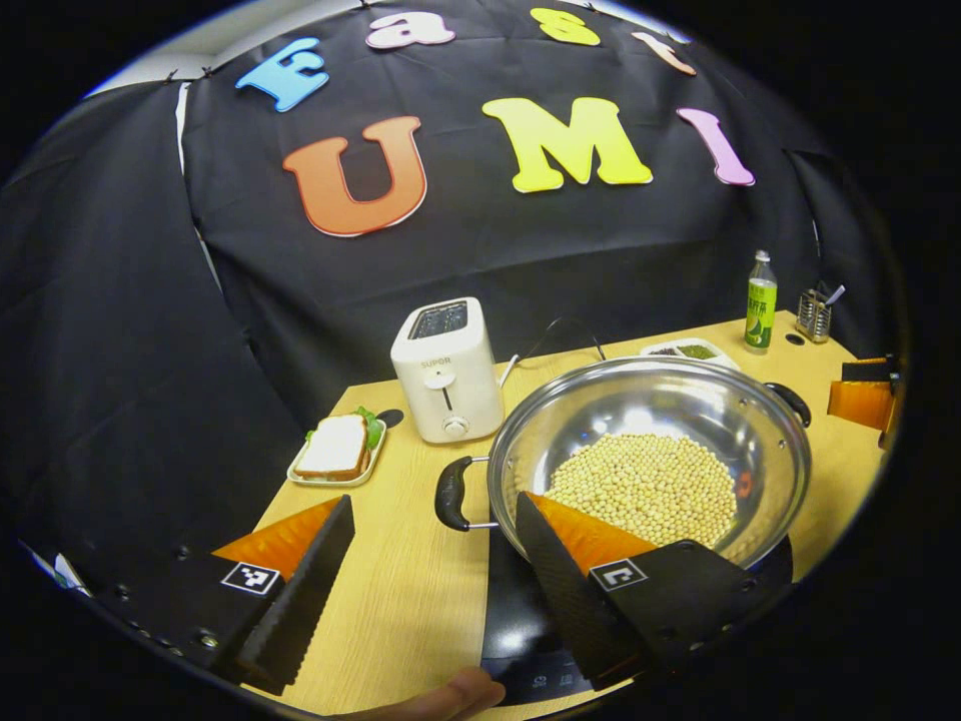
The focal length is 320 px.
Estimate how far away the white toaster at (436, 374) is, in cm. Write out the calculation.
Actual size ≈ 12.4 cm
Edge pixels: (401, 383), (493, 362)
Size in pixels = √((493 − 401)² + (383 − 362)²) = 94 px
Distance = focal length × actual size ÷ size in pixels = 320 × 12.4 ÷ 94 = 42.2 cm
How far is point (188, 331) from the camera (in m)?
0.56
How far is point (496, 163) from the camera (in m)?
0.53
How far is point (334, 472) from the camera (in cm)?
42.3
